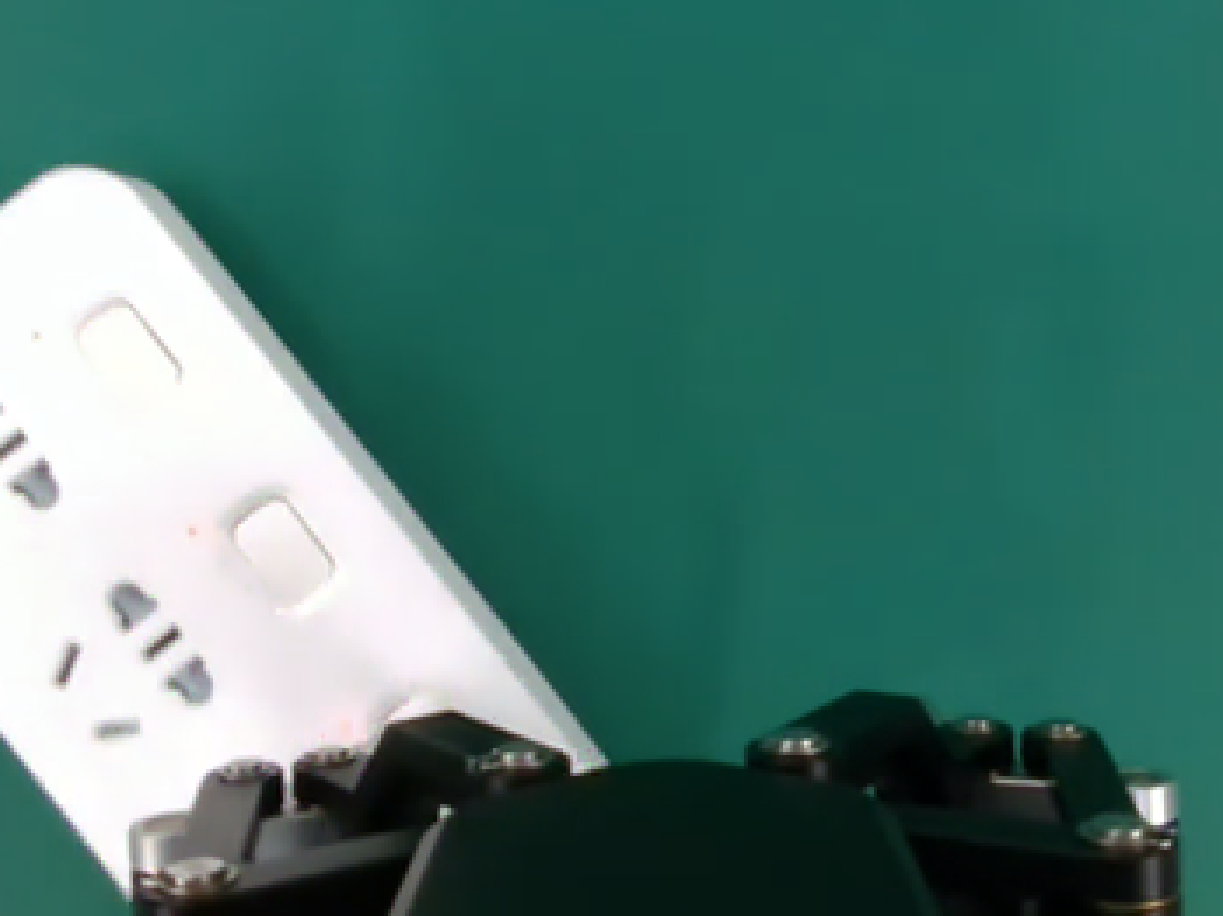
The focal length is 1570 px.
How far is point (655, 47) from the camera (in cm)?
30.3
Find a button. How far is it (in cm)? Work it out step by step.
Position in the image: (281, 554)
Edges: (251, 510), (312, 591)
Apparent size = sqrt((312 - 251)**2 + (591 - 510)**2) = 101 px
True size ~ 1.8 cm
Depth = focal length * true size / apparent size = 1570 * 1.8 / 101 = 28.0 cm
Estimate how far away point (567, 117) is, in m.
0.301
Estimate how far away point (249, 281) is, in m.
0.298
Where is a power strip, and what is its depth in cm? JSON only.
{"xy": [33, 498], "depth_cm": 27.2}
